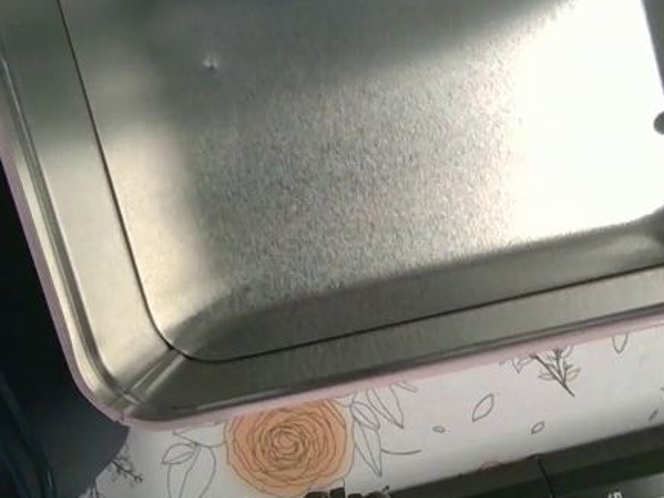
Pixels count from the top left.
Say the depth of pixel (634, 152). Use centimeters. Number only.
18.7
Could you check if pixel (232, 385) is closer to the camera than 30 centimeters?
Yes
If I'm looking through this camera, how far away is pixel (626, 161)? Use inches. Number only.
7.4
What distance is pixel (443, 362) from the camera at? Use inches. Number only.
5.7
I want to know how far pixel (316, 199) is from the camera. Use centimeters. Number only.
19.4
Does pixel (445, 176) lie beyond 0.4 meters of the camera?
No
